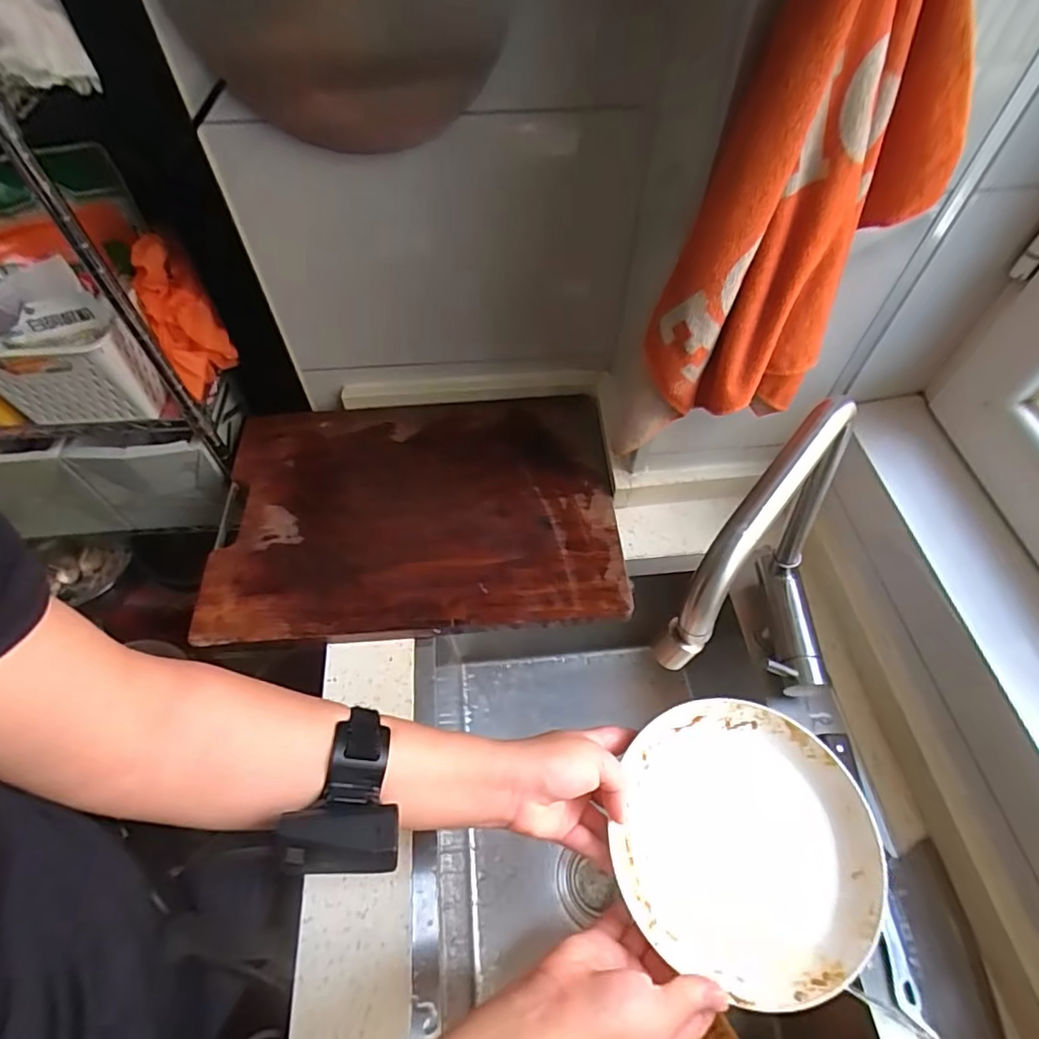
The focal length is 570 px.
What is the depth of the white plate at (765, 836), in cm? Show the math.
Opposite edges: (749, 701), (749, 1011)
Real size ≈ 24.1 cm
Size in the image = 1011 - 701 = 310 px
Distance = focal length · real size / size in the image = 570 · 24.1 / 310 = 44.3 cm
